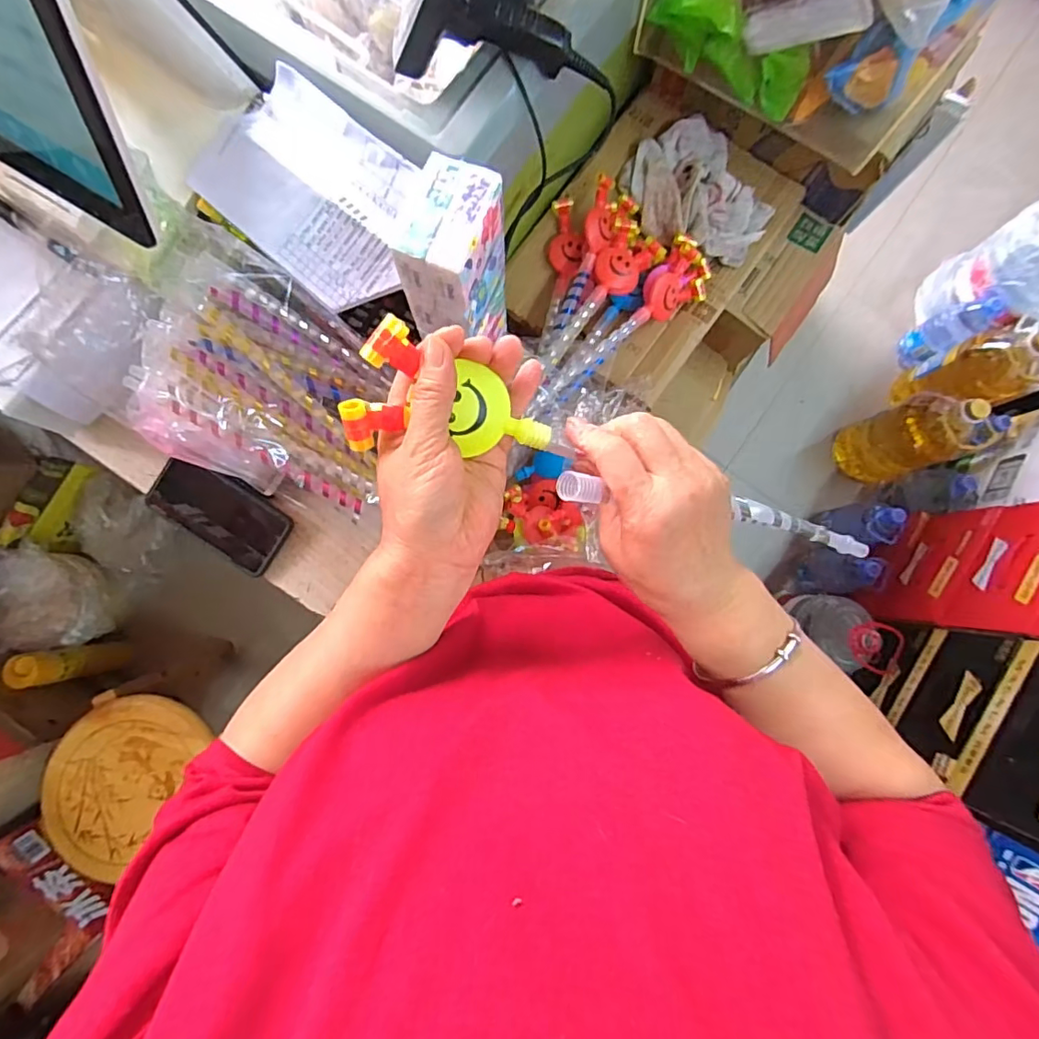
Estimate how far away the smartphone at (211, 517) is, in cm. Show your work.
Edge pixels: (161, 471), (279, 550)
Physical span across the view ≈ 15.0 cm
Apparent span = sqrt((279 - 161)^2 + (550 - 471)^2) = 142 px
Focal length ≈ 540 px
Depth = focal length * physical span / apparent span = 540 * 15.0 / 142 = 57.0 cm
